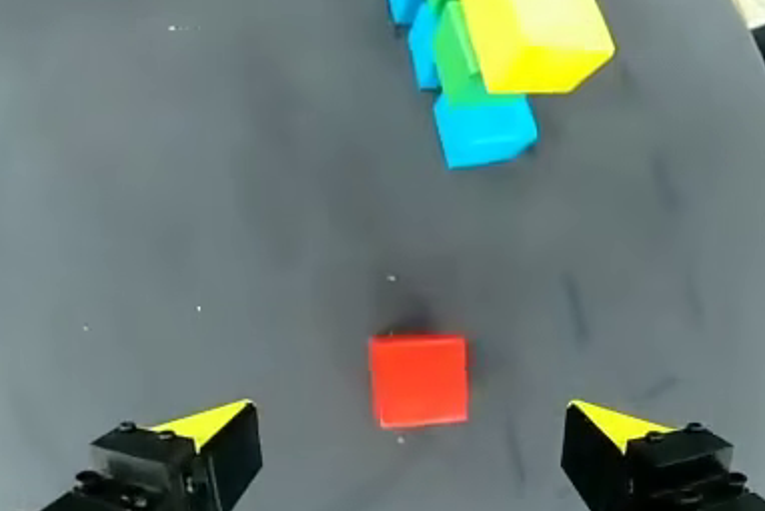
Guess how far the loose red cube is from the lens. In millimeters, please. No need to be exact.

It's about 137 millimeters away.

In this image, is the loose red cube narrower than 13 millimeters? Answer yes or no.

No

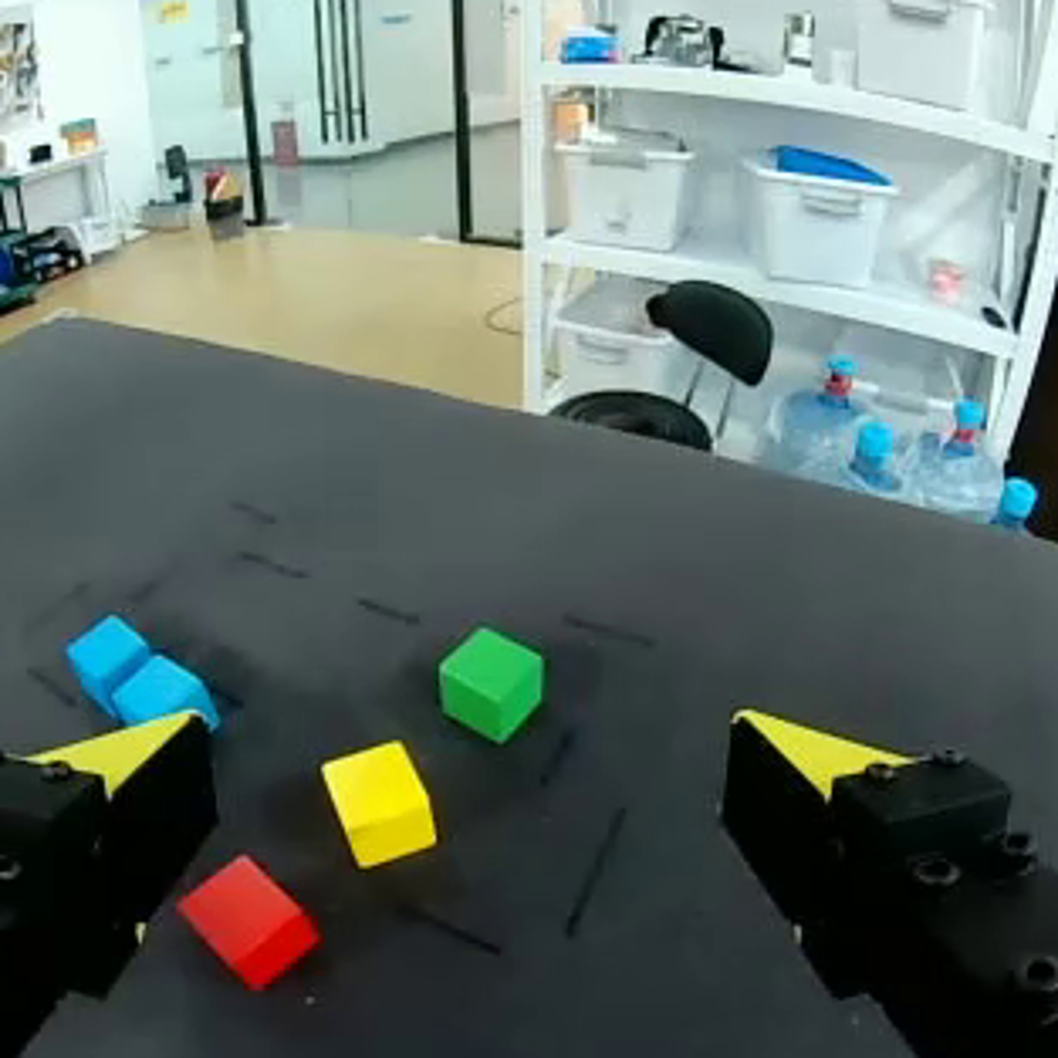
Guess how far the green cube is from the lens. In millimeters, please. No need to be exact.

It's about 264 millimeters away.

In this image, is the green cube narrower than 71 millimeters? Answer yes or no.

Yes

